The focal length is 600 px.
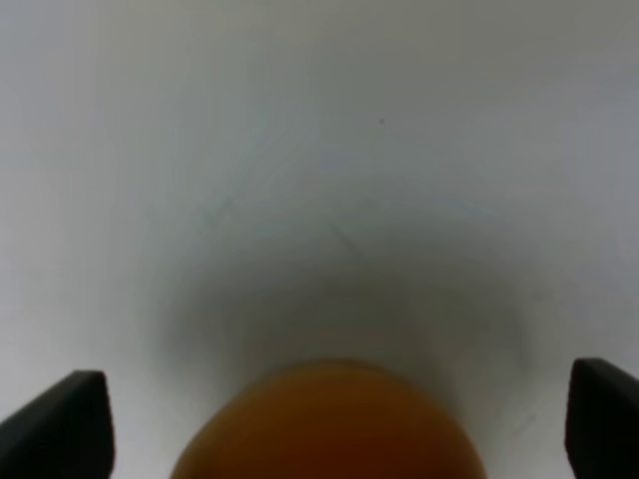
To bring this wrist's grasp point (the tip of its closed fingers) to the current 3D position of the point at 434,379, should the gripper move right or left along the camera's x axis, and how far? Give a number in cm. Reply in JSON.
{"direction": "right", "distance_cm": 2.3}

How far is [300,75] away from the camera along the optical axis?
138 millimetres

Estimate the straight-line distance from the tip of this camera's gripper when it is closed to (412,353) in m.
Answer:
0.030

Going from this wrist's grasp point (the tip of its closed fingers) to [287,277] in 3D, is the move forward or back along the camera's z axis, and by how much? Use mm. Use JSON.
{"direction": "forward", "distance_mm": 23}

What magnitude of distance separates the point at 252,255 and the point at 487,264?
56mm

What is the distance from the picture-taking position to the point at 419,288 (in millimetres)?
142

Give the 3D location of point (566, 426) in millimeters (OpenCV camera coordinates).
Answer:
(49, 36, 121)

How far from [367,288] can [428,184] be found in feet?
0.093

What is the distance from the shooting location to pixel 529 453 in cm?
14.6

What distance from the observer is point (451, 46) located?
13.7 centimetres

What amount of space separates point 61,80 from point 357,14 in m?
0.070

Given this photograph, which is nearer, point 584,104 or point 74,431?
point 74,431

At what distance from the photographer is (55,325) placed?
146 millimetres

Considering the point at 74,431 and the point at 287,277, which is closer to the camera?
the point at 74,431

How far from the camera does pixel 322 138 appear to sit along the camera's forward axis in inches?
5.50

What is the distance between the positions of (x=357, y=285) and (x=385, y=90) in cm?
4.6

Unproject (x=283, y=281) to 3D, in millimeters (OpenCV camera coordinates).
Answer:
(-8, 9, 143)

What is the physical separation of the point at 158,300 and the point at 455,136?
80mm

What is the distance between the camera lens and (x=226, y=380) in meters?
0.146

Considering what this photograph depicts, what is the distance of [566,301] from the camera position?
0.464 feet

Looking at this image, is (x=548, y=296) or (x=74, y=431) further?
(x=548, y=296)

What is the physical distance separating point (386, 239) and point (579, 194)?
0.045 metres

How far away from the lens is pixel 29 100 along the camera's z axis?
0.141 m

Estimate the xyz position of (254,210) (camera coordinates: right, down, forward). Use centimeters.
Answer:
(-1.5, -0.8, 14.2)

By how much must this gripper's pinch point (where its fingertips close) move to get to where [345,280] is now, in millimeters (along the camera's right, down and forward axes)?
(2, -22, 23)
